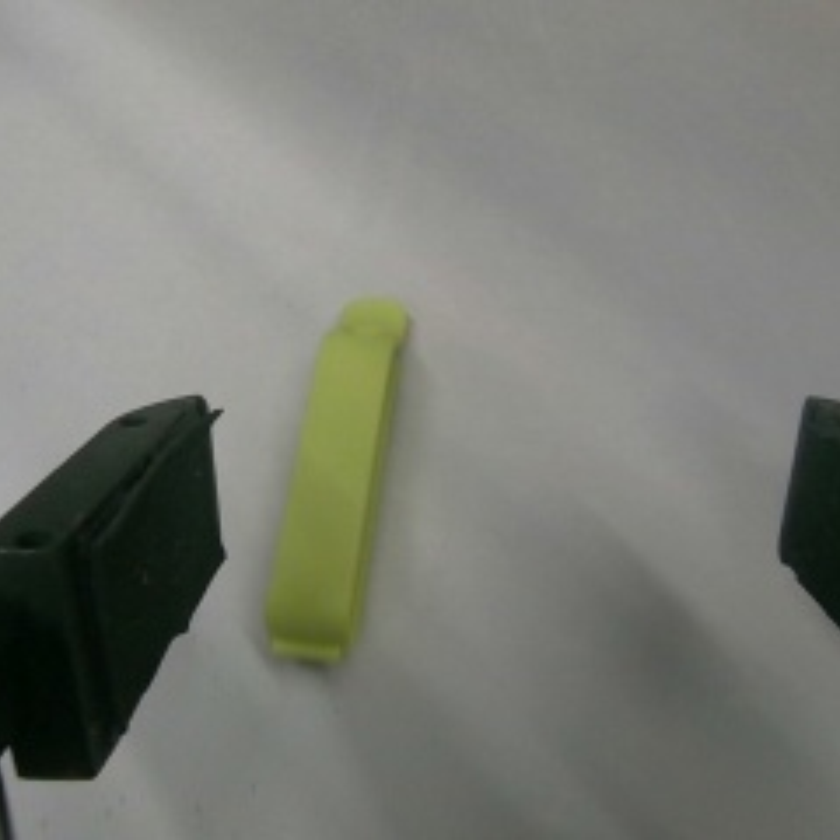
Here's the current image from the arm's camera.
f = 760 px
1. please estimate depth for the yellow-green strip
12 centimeters.
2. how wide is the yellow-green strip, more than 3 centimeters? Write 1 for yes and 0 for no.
0
